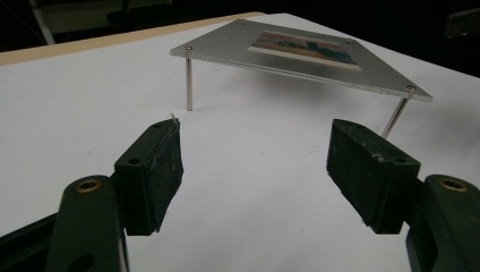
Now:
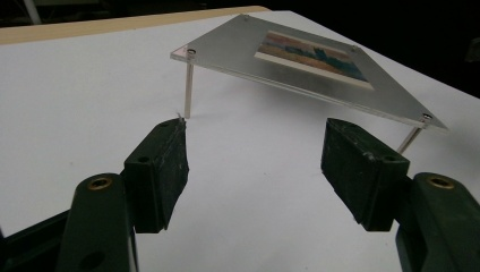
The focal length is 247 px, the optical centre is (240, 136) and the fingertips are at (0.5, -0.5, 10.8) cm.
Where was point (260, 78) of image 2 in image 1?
[255, 66]
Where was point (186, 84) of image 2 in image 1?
[186, 79]
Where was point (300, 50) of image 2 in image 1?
[293, 44]
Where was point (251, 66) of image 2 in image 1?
[246, 57]
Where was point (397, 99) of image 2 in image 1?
[385, 76]
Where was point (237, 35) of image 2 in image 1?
[233, 35]
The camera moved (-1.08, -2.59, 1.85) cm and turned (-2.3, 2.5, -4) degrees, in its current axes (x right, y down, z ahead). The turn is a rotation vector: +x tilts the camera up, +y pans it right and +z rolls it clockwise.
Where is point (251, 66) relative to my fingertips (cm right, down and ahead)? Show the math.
In image 1: (246, 57)
Lens distortion: small
Without the rotation = (246, 57) rotated by (2.3, -2.5, 4) degrees = (241, 46)
Disparity in y = 46 - 66 = -20 px
Pixels from centre = 46 - 136 = -90 px
Depth = (focal length * move down - pixels from centre * move ahead) / disparity = (247 * (-2.59) - (-90) * 1.85) / (-20) = (-639.73 - (-166.5)) / (-20) = -473.23 / (-20) = 23.7 cm
Right of the camera = (x - centre x) * depth / focal length = (251 - 240) * 23.7 / 247 = 1.1 cm
Down from the camera = (y - centre y) * depth / focal length = (66 - 136) * 23.7 / 247 = -6.7 cm
From the fingertips = (right, down, depth) - fingertips = (1.1, -6.7, 23.7) - (0.5, -0.5, 10.8) = (0.6, -6.2, 12.9) cm
Between the fingers? no
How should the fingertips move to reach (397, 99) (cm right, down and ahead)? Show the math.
In image 1: (385, 76)
Lens distortion: small
Without the rotation = (385, 76) rotated by (2.3, -2.5, 4) degrees = (376, 77)
Disparity in y = 77 - 99 = -22 px
Pixels from centre = 77 - 136 = -59 px
Depth = (focal length * move down - pixels from centre * move ahead) / disparity = (247 * (-2.59) - (-59) * 1.85) / (-22) = (-639.73 - (-109.15)) / (-22) = -530.58 / (-22) = 24.1 cm
Right of the camera ≈ 15.6 cm
Down from the camera ≈ -3.7 cm
From the fingertips = (right, down, depth) - fingertips = (15.6, -3.7, 24.1) - (0.5, -0.5, 10.8) = (15.1, -3.2, 13.3) cm
Between the fingers? no
